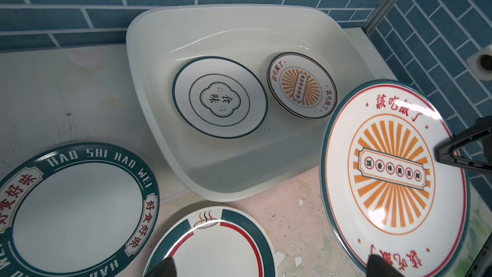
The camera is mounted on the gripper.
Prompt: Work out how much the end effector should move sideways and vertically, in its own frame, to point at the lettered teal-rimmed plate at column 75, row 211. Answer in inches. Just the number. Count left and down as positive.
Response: [+10.2, +3.8]

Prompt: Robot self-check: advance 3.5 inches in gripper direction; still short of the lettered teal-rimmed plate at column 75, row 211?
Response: yep

